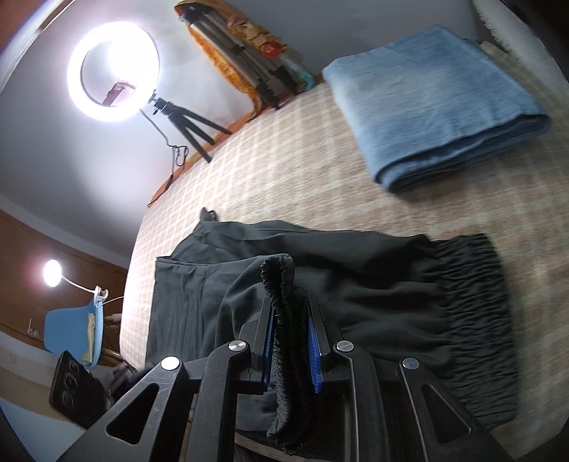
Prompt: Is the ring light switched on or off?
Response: switched on

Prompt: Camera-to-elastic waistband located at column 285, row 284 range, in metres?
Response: I'd say 0.105 metres.

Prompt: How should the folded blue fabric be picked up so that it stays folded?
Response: Grip all of its layers together and lift it slowly, keeping it level.

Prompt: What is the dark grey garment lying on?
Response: a beige checked cover

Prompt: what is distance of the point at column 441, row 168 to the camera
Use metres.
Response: Looks like 0.150 metres.

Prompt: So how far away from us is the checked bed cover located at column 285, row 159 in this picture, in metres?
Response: The depth is 0.298 metres.

